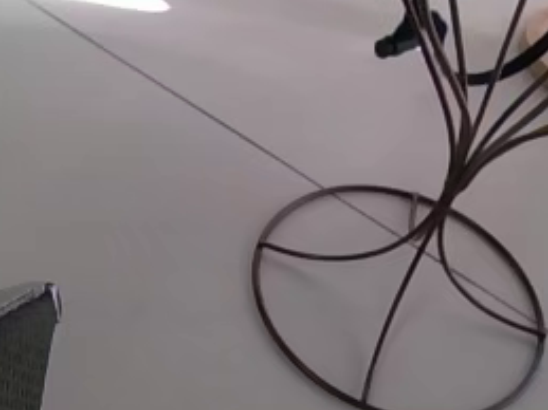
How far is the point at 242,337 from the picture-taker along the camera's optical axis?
33.0 cm

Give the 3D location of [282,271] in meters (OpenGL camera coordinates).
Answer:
(0.003, -0.029, -0.364)

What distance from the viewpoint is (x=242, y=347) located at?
32.5cm

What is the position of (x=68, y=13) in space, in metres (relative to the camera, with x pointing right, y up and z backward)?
(-0.116, 0.108, -0.475)

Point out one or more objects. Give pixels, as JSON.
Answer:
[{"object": "tall dark wire hat stand", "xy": [411, 301]}]

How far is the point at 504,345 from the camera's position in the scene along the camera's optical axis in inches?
14.25

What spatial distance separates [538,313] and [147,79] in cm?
23.0

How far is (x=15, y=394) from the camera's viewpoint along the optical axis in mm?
85

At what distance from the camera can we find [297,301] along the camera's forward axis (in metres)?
0.35

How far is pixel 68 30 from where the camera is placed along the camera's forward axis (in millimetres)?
463

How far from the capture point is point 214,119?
0.44m

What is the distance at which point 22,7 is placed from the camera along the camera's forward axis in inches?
18.48
